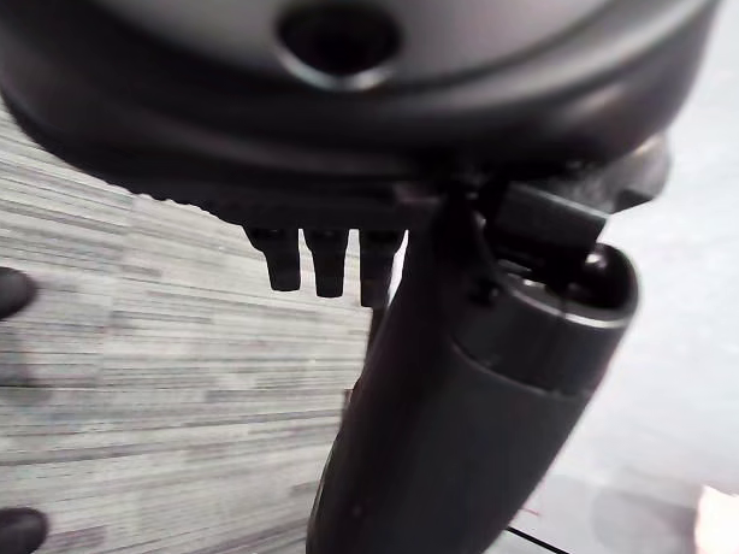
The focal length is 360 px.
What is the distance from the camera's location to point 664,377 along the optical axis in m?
0.581

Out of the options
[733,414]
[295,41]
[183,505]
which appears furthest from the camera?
[183,505]

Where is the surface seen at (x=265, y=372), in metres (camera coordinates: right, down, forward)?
(-0.210, 0.195, 0.737)

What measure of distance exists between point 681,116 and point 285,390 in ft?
2.897

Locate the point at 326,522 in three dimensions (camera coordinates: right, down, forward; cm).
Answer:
(-0.9, 5.4, 7.9)

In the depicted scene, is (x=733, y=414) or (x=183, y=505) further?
(x=183, y=505)

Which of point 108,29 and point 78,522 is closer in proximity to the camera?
point 108,29

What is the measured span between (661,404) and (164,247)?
0.853 m

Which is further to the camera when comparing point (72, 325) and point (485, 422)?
point (72, 325)

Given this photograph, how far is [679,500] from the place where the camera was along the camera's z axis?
54.0 centimetres

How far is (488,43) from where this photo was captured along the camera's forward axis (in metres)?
0.044

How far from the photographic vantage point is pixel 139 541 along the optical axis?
1.958ft

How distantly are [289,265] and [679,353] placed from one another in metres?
0.686

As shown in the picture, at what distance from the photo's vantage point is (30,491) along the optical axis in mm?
509

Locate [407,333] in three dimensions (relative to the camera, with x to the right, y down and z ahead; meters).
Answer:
(0.007, 0.010, 0.065)

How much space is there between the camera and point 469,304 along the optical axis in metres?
0.054

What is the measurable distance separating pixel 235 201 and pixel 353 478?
59mm

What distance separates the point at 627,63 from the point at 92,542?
0.816m

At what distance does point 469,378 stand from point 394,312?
0.070 feet

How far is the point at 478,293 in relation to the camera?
5.3 cm

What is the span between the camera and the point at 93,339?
559mm

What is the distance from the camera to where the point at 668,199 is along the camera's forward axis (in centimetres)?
61.8

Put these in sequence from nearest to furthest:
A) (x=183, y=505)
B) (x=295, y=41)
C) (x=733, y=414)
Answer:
(x=295, y=41), (x=733, y=414), (x=183, y=505)
